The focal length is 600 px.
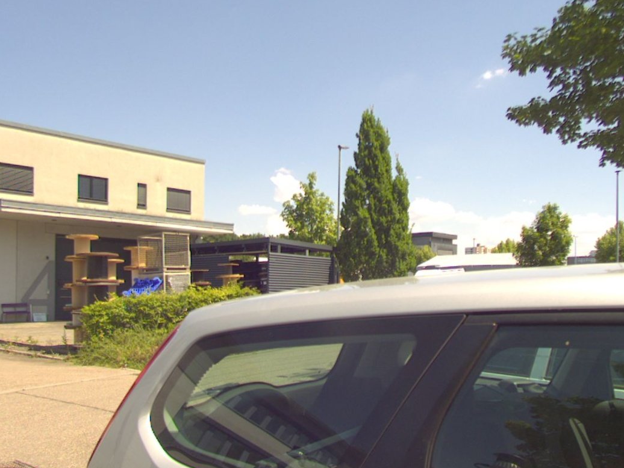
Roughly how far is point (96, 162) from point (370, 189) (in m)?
14.2

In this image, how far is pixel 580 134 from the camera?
428 inches

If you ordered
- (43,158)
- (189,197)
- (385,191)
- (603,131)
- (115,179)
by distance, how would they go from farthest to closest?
(189,197)
(115,179)
(43,158)
(385,191)
(603,131)

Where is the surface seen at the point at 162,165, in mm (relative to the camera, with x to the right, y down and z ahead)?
(-8382, -3658, 33640)

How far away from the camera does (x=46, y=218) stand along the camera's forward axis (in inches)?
1036

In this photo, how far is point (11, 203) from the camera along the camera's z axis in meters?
24.7

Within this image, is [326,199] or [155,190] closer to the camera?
[155,190]

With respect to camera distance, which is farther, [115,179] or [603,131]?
[115,179]

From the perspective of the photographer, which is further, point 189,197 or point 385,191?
point 189,197

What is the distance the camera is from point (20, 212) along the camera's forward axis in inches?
982

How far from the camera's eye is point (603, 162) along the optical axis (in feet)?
33.9

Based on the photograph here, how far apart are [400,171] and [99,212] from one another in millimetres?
13823

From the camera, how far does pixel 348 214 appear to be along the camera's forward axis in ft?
90.9

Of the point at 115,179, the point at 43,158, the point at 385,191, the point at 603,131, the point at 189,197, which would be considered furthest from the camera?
the point at 189,197

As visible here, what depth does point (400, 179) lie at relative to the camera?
2722cm

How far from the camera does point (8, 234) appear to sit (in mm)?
27363

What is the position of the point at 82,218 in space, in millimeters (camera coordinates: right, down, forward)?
(-10391, -676, 26944)

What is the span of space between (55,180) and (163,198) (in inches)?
240

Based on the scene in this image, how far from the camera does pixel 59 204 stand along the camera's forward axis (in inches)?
1148

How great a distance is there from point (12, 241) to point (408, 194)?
60.3 feet

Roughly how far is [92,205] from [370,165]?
46.6ft

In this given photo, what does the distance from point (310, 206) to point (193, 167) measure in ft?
24.0

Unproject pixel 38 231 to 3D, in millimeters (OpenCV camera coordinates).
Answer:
(-13138, -113, 28362)
